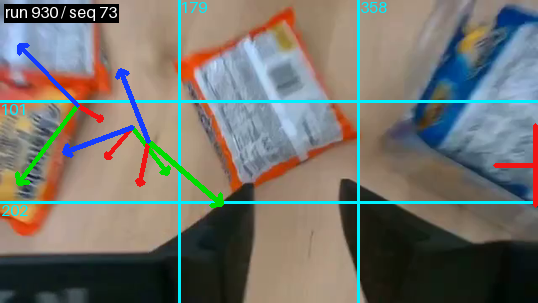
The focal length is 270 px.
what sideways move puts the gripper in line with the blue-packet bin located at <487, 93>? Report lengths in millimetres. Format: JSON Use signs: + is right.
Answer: {"right_mm": 125}
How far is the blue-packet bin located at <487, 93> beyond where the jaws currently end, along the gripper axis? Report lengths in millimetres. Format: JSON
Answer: {"estimate_mm": 75}
